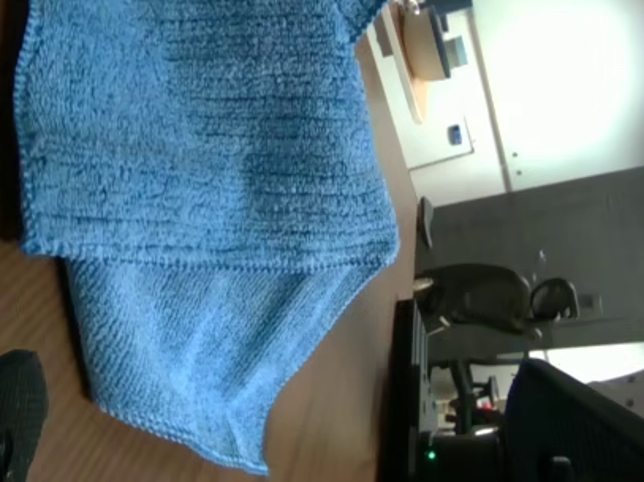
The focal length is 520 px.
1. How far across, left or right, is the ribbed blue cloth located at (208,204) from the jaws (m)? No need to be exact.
0.02 m to the left
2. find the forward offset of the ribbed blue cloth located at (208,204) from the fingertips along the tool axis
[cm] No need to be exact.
9 cm
